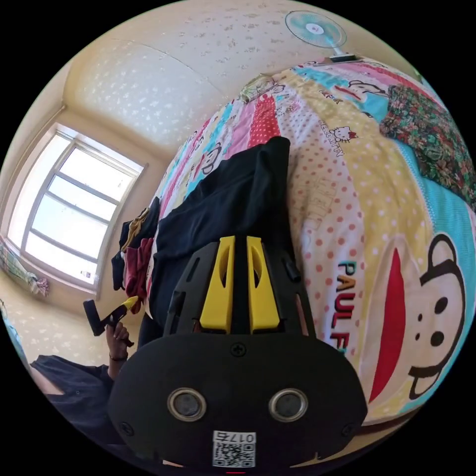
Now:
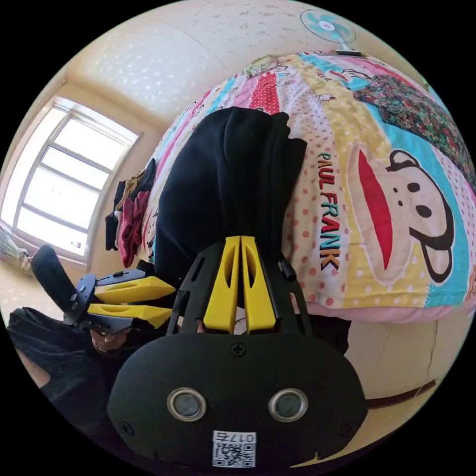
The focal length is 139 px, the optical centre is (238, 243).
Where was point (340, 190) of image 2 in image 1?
[357, 324]
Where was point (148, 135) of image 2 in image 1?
[153, 166]
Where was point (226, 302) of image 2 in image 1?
moved
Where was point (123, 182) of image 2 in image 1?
[127, 224]
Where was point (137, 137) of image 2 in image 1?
[142, 168]
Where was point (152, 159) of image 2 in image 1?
[156, 197]
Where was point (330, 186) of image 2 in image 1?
[346, 318]
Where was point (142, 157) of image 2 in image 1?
[148, 191]
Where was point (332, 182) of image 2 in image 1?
[350, 313]
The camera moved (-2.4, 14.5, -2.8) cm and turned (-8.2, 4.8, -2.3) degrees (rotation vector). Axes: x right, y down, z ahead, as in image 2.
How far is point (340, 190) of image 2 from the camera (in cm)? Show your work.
Match in image 1: (357, 324)
Lens distortion: too large to triangulate
Depth ≈ 14.8 cm
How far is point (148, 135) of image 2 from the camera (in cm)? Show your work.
Match in image 1: (153, 166)
Lens distortion: too large to triangulate
Depth ≈ 138.8 cm
